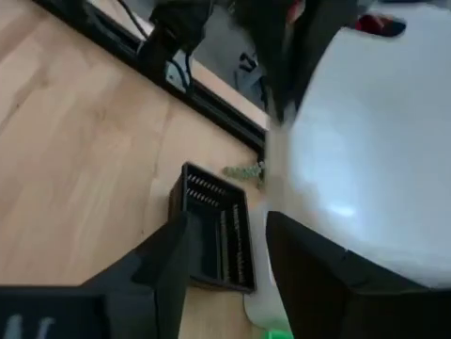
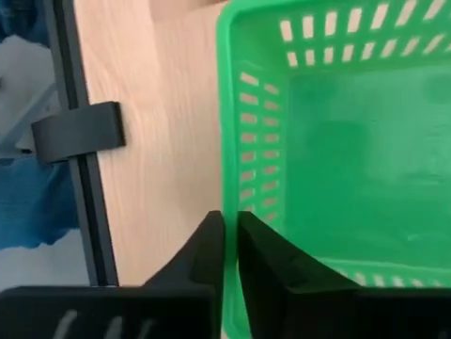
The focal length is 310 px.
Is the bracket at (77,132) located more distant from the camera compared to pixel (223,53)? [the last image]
Yes
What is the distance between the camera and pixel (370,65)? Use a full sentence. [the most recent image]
The camera depth at pixel (370,65) is 15.3 cm.
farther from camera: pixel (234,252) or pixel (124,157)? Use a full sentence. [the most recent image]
When pixel (234,252) and pixel (124,157) are compared by camera distance, the farther is pixel (124,157).
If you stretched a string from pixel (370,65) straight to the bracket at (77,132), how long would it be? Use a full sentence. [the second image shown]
A straight line from pixel (370,65) to the bracket at (77,132) would be 15.4 cm long.
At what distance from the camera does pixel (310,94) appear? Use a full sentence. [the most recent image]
The distance between the lens and pixel (310,94) is 16.4 cm.
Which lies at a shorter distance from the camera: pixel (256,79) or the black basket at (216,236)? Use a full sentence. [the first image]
Between pixel (256,79) and the black basket at (216,236), the one that comes first in depth is the black basket at (216,236).
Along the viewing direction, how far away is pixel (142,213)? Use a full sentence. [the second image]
The distance between the camera and pixel (142,213) comes out to 16.4 cm.
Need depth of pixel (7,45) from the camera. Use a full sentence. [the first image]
From where the picture was taken, pixel (7,45) is about 36.0 cm away.
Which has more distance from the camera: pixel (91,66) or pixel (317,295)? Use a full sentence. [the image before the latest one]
Looking at pixel (317,295) and pixel (91,66), the one further back is pixel (91,66).
